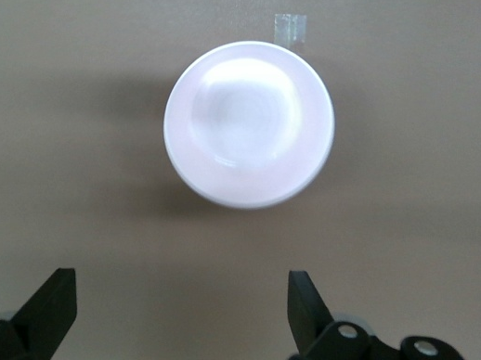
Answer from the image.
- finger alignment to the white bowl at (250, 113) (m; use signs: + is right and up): 0.046, 0.073
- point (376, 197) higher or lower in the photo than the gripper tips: higher
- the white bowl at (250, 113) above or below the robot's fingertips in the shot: above
